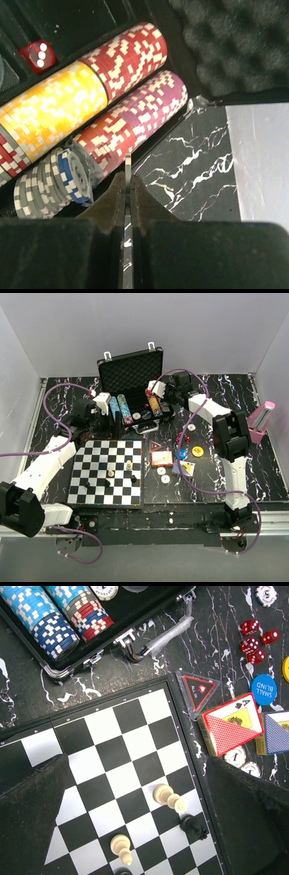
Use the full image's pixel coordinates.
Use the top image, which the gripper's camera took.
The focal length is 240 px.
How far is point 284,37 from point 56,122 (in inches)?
6.29

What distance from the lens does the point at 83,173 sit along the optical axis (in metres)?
0.161

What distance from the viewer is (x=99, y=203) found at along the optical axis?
93mm

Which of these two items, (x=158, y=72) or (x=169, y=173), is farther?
(x=169, y=173)

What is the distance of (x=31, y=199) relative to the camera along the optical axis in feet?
0.477

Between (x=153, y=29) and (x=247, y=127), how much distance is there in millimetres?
198

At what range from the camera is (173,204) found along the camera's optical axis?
0.939 ft

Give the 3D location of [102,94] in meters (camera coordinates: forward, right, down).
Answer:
(0.163, -0.029, -0.035)

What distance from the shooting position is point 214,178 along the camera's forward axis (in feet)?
1.087

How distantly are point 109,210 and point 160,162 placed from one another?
0.607 ft

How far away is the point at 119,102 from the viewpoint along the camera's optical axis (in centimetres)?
19.2

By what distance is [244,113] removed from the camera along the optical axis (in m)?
0.316

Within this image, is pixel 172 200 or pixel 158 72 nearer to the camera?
pixel 158 72

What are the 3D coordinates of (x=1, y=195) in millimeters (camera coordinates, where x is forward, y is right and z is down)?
(157, -99, 35)

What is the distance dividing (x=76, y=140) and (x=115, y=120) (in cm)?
3.3

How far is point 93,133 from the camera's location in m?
0.170

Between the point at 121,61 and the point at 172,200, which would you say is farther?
the point at 172,200
